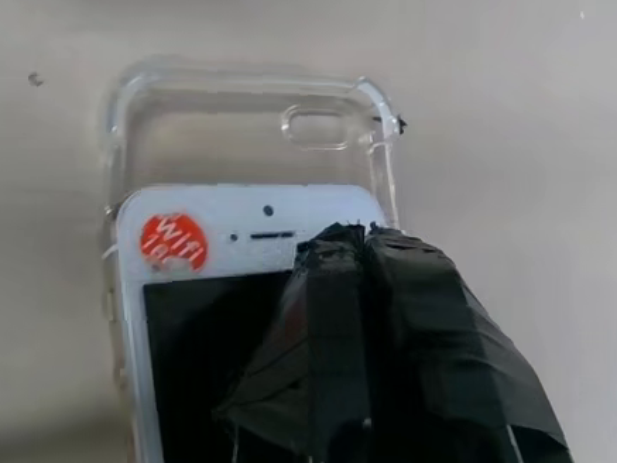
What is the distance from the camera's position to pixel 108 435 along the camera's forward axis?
8.8 cm

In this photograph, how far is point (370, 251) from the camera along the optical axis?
0.088 m

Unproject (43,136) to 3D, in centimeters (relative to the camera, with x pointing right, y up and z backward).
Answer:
(-4.3, 1.6, -8.9)

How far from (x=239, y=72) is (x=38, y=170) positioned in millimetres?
41

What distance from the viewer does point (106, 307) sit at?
0.299ft

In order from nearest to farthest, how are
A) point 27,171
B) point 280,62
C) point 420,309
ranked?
1. point 420,309
2. point 27,171
3. point 280,62

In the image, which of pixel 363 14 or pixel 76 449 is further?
pixel 363 14

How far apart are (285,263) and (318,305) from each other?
2.6 cm

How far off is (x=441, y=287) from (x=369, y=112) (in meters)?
0.057

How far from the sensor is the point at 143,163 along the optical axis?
0.097m

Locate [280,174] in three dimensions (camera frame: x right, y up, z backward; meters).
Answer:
(-0.005, 0.011, -0.108)

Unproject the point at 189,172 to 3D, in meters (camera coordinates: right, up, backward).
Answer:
(-0.021, 0.011, -0.100)

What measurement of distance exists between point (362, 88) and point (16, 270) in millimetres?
75

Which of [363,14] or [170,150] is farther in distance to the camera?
[363,14]

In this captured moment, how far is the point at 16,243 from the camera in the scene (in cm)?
8.6

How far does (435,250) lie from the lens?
0.087 metres

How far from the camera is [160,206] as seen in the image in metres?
0.089

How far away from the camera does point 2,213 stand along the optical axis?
85 millimetres

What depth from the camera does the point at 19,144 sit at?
0.087 metres

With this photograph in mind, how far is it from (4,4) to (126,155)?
31 mm

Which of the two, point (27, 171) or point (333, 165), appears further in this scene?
point (333, 165)

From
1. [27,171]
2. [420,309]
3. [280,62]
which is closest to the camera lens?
[420,309]
